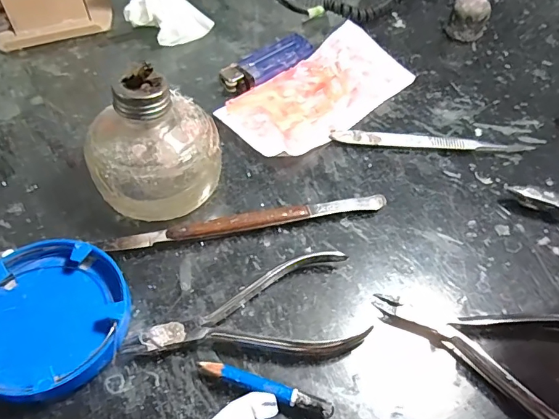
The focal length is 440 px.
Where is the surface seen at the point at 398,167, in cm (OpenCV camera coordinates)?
(8.0, -2.8, 29.8)

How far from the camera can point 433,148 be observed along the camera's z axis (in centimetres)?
30.5

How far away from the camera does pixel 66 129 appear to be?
12.12 inches

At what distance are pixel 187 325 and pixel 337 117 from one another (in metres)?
0.18

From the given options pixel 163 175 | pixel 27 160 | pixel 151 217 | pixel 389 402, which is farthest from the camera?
pixel 27 160

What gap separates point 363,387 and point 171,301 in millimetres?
109

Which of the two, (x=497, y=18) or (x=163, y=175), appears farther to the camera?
(x=497, y=18)

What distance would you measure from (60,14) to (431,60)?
1.013 ft

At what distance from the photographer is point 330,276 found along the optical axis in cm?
25.0

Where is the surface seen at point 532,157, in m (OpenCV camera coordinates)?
(0.173, -0.036, 0.304)

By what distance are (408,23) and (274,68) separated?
143mm

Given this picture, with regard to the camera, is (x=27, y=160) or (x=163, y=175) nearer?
(x=163, y=175)

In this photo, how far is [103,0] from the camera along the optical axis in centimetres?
39.2

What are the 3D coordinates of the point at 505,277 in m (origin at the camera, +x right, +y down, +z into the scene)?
(0.128, 0.039, 0.251)

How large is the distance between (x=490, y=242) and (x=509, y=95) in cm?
14.1

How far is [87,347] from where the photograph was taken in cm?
21.6

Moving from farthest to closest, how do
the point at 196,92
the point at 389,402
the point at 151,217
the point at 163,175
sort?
the point at 196,92, the point at 151,217, the point at 163,175, the point at 389,402

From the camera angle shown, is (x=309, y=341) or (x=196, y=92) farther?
(x=196, y=92)

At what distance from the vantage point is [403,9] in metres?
0.41

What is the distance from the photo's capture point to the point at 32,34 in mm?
360

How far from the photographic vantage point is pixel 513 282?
249 millimetres

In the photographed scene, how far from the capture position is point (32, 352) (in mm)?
215

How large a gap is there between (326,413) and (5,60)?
0.35 m
